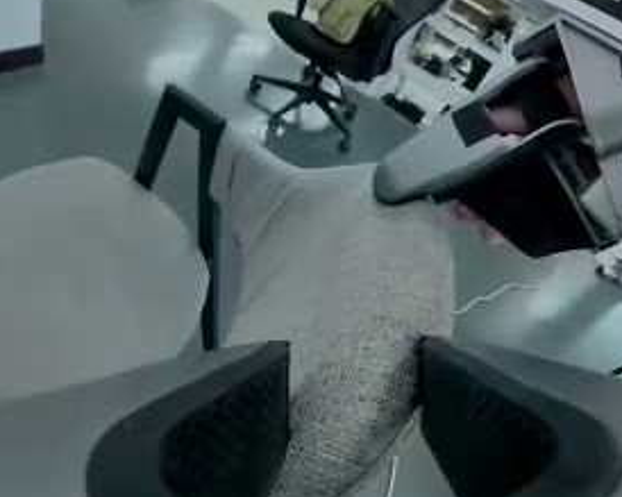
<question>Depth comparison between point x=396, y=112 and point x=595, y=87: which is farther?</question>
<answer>Point x=396, y=112</answer>
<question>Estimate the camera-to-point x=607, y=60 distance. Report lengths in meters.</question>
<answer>Around 0.086 m</answer>
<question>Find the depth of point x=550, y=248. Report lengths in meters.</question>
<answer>Around 0.167 m</answer>
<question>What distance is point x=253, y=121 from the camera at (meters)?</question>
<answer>Around 1.596 m</answer>
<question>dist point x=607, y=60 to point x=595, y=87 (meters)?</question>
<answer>Around 0.012 m</answer>
